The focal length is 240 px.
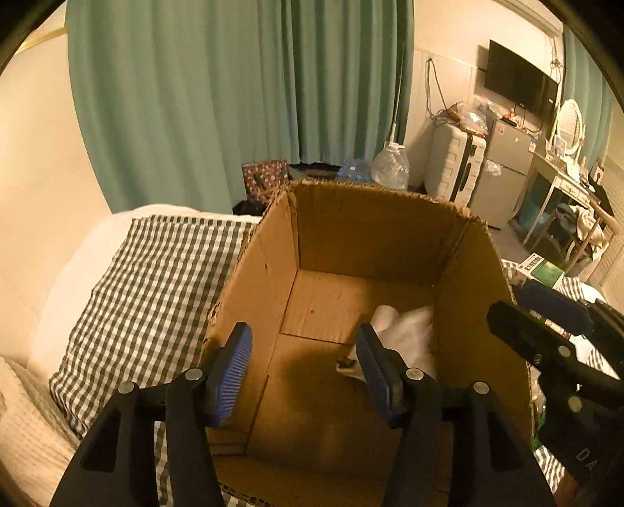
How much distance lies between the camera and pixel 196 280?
34.0 centimetres

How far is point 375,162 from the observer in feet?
4.333

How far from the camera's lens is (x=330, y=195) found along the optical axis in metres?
0.243

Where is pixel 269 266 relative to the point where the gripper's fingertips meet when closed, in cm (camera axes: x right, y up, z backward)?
(-3.2, 3.2, -9.8)

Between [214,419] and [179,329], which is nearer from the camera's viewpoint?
[214,419]

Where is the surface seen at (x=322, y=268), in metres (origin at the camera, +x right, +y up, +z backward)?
(0.026, -0.006, -0.331)

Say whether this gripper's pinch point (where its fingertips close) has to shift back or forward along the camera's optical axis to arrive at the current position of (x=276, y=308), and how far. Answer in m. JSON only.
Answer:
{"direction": "forward", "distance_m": 0.135}

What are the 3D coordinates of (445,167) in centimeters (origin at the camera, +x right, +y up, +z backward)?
(88.4, 59.8, -121.5)

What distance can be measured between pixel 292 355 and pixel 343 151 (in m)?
1.860

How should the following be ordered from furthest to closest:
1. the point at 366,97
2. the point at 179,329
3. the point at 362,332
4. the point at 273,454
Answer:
1. the point at 366,97
2. the point at 179,329
3. the point at 273,454
4. the point at 362,332

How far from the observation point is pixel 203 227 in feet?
1.314

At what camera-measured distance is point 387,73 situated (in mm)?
1227

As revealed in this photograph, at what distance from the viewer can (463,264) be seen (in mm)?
232

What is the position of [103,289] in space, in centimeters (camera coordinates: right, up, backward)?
(-35.6, -4.6, -31.7)

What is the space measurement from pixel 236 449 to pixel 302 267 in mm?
248

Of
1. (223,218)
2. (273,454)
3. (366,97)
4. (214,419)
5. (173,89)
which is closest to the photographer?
(214,419)

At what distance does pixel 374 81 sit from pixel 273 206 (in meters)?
1.738

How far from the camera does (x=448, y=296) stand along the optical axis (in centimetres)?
26.0

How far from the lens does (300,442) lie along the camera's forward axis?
0.196m

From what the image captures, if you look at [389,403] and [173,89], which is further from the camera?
[173,89]

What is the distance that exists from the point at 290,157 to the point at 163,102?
54.52 inches

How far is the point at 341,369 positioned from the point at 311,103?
1867mm

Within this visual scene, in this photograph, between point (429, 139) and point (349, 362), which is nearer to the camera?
point (349, 362)

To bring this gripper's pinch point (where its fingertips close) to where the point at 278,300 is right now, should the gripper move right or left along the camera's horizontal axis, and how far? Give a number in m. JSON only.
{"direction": "left", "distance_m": 0.028}

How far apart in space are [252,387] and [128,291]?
279 mm

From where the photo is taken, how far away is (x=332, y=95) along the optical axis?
1.464 metres

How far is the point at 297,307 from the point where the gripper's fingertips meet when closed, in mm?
176
